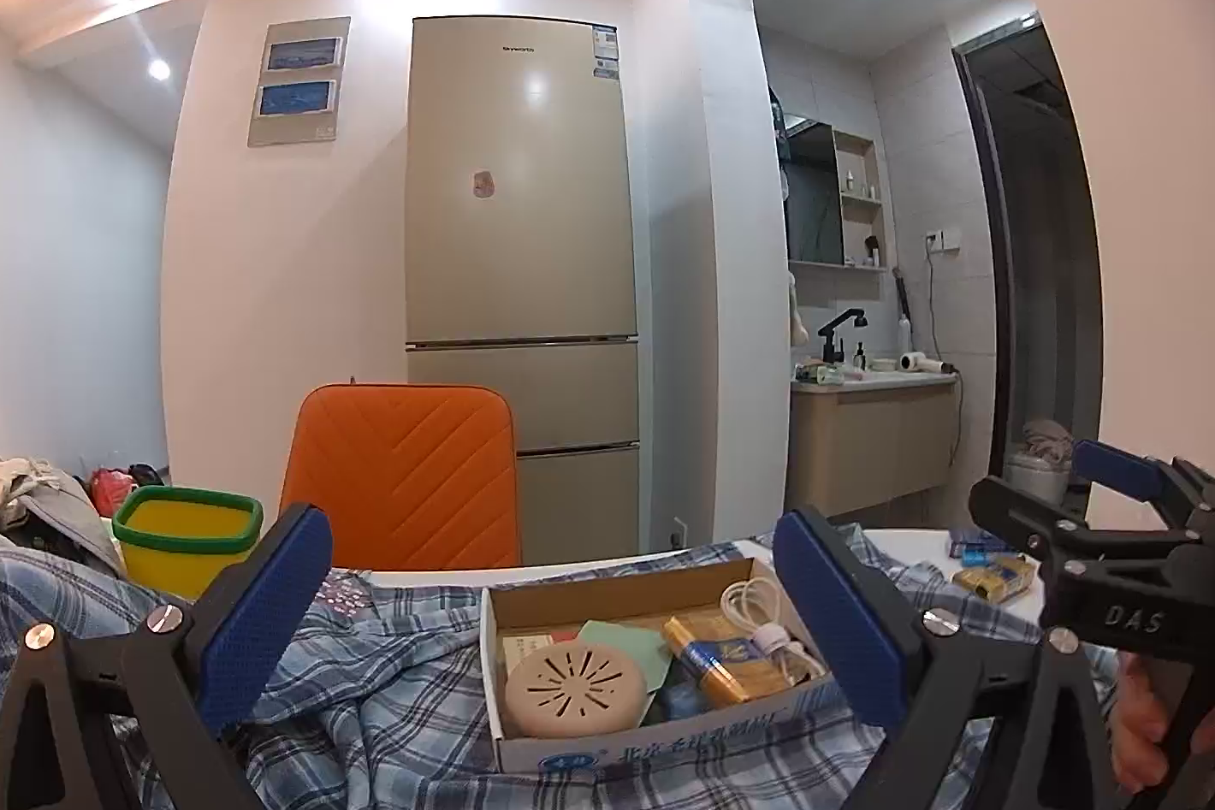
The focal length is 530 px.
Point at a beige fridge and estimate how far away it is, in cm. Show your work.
Location: (515, 186)
Edges: (407, 291), (633, 287)
Size in pixels = sqrt((633 - 407)^2 + (291 - 287)^2) = 226 px
Real size ≈ 50.7 cm
Distance from the camera = focal length * real size / size in pixels = 530 * 50.7 / 226 = 118.9 cm
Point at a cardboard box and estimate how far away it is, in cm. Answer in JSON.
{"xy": [629, 600], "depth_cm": 40.2}
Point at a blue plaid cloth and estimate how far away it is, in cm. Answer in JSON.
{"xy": [368, 750], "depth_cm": 21.6}
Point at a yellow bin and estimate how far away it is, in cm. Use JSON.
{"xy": [182, 553], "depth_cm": 32.1}
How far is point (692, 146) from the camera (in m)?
1.393
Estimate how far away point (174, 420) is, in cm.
144.3
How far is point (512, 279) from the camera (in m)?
1.137
